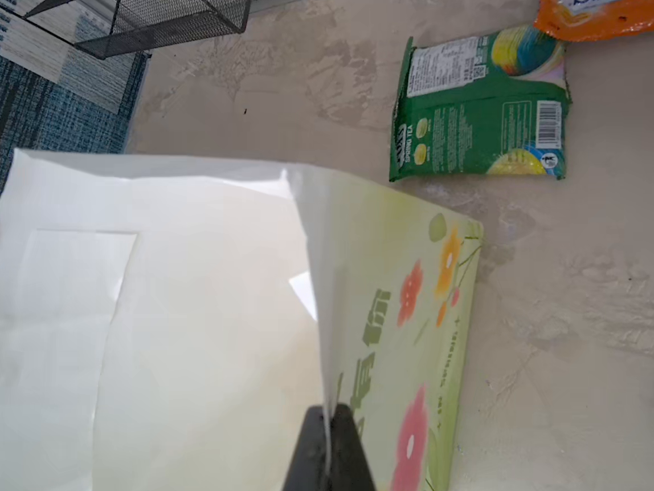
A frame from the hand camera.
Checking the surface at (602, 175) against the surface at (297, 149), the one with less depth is the surface at (602, 175).
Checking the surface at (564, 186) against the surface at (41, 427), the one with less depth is the surface at (41, 427).
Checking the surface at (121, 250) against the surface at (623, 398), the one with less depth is the surface at (121, 250).
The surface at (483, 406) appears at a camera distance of 31 centimetres.
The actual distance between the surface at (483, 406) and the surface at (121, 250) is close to 28 centimetres.
